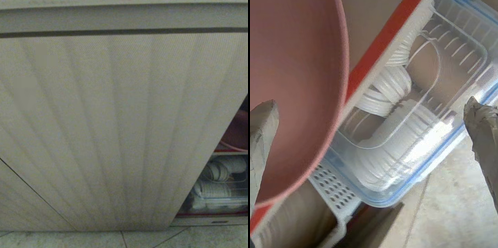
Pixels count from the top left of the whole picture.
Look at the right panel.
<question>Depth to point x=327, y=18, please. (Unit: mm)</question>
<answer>about 144 millimetres</answer>
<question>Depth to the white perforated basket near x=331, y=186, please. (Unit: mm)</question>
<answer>about 493 millimetres</answer>
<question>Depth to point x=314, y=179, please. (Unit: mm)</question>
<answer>about 464 millimetres</answer>
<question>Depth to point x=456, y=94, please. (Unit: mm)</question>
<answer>about 339 millimetres</answer>
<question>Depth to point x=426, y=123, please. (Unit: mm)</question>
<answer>about 359 millimetres</answer>
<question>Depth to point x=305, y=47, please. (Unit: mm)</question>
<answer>about 165 millimetres</answer>
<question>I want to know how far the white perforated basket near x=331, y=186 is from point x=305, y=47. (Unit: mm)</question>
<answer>about 372 millimetres</answer>
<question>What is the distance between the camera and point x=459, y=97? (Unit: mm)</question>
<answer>about 336 millimetres</answer>
